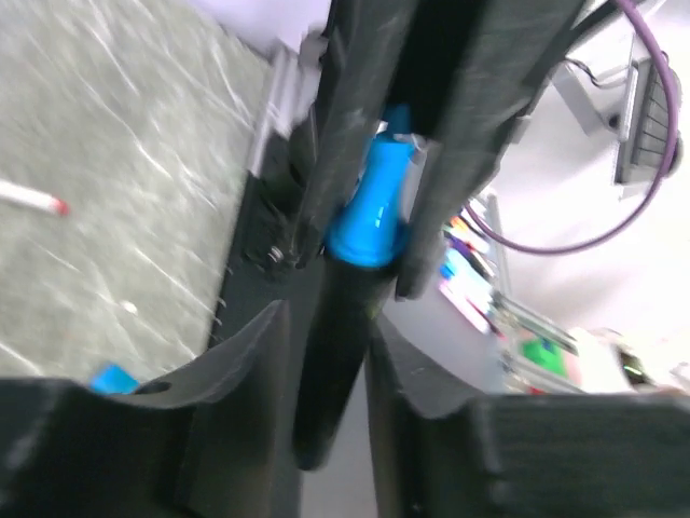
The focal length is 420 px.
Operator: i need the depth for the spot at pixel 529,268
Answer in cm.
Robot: ~134.6 centimetres
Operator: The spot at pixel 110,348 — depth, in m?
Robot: ~0.345 metres
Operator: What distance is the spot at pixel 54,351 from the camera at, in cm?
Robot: ~31.9 centimetres
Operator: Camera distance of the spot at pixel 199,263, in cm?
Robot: ~42.7 centimetres
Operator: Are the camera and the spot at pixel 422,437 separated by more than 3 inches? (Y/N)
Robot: N
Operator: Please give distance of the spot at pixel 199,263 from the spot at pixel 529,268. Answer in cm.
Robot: ~118.1 centimetres
